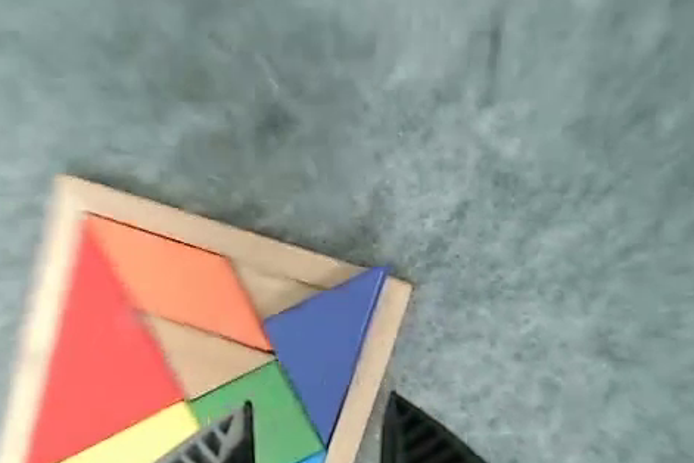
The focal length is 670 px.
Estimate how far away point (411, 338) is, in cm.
23.5
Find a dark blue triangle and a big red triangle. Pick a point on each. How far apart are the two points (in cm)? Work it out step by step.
Dark blue triangle: pixel (326, 345), depth ~ 22.7 cm
Big red triangle: pixel (97, 354), depth ~ 23.7 cm
Difference across the image ~ 8.0 cm
Depth difference = 23.7 - 22.7 = 1.0 cm
Total distance = sqrt(difference across the image**2 + depth difference**2) = sqrt(8.0**2 + 1.0**2) = 8.1 cm
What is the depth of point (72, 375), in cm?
24.0
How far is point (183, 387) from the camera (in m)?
0.236
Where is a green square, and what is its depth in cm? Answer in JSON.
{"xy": [274, 412], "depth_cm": 23.5}
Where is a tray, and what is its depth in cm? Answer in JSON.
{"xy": [40, 339], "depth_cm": 24.0}
